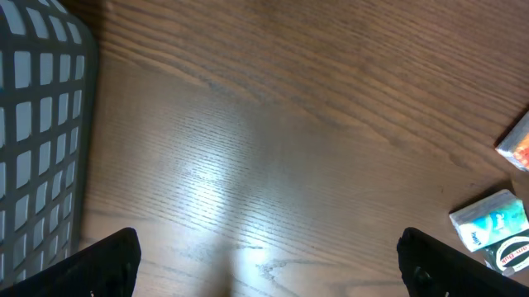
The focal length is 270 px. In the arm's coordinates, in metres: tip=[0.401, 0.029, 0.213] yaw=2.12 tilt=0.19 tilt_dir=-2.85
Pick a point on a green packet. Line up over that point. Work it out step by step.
Green packet: pixel (491, 219)
Where the gripper would land: (255, 127)
Offset right in the picture ≈ 0.288 m
Offset up in the picture ≈ -0.108 m
Picture right, in the arm's axes = (cos(yaw), sin(yaw)) = (cos(2.12), sin(2.12)) = (-0.522, 0.853)
Picture up, in the arm's axes = (-sin(yaw), cos(yaw)) = (-0.853, -0.522)
Move = offset right * picture right + offset up * picture up = 0.288 * (-0.522, 0.853) + (-0.108) * (-0.853, -0.522) = (-0.058, 0.302) m
Goal = tip + move = (0.401, 0.029) + (-0.058, 0.302) = (0.343, 0.331) m
Length of the move = sqrt((-0.058)^2 + 0.302^2) = 0.308 m
Already lined up (within 0.02 m)? 0.308 >= 0.02, so no
